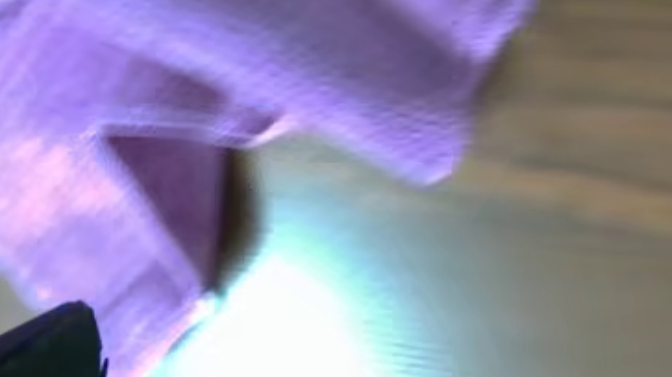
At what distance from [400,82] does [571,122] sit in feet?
0.206

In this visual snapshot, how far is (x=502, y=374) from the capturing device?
23.3 cm

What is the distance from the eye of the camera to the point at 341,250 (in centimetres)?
23.9

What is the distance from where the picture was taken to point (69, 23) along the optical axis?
0.767 ft

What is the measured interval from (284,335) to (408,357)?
0.051 metres

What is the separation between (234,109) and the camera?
225mm

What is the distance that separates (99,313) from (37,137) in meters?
0.076

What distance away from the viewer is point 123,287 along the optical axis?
25.7 centimetres

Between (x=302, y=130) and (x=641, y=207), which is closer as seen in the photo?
(x=641, y=207)

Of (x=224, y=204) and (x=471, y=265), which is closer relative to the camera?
(x=471, y=265)

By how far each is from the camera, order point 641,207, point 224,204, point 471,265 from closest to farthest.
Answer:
point 641,207 < point 471,265 < point 224,204

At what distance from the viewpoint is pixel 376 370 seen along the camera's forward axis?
0.246 metres

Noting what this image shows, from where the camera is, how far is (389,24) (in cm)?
20.9

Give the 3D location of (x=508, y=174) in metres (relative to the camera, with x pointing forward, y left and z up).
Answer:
(0.217, -0.064, 0.005)

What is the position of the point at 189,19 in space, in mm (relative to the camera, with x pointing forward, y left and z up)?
(193, 47, 55)

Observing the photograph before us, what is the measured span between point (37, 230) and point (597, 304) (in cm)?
22.5

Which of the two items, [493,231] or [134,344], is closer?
[493,231]

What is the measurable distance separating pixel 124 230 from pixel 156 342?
0.153 feet

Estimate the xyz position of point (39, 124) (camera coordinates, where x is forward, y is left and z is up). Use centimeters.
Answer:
(24.8, 11.7, 2.6)

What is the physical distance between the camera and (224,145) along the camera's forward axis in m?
0.240

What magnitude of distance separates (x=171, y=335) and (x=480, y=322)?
0.398ft

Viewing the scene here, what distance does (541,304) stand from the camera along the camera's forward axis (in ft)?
0.734

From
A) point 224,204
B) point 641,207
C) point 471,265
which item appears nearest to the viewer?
point 641,207
